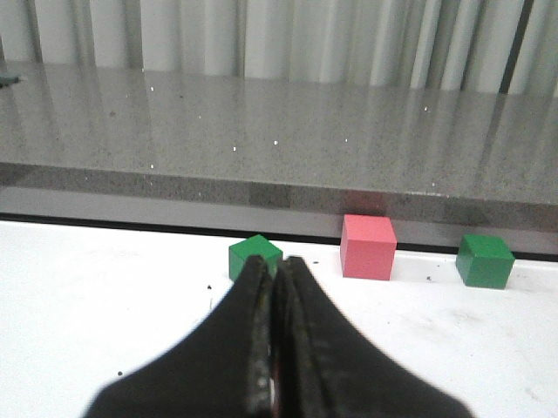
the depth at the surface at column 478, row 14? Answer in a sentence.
The camera is separated from the surface at column 478, row 14 by 107.8 cm.
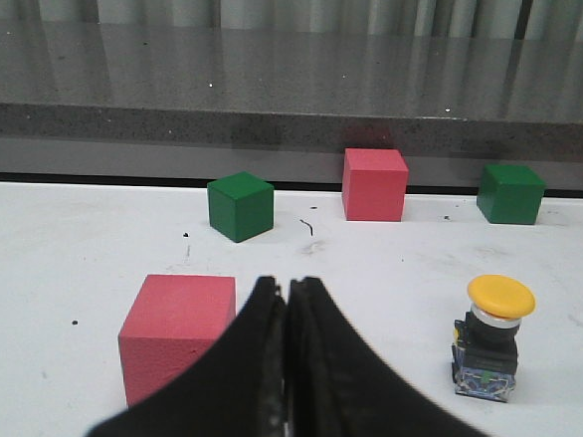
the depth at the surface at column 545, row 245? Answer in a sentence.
The camera is separated from the surface at column 545, row 245 by 48.9 cm.
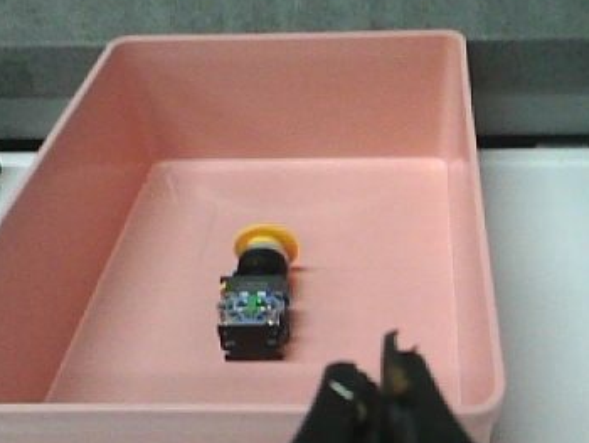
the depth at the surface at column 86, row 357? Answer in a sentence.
The camera is separated from the surface at column 86, row 357 by 47.9 cm.
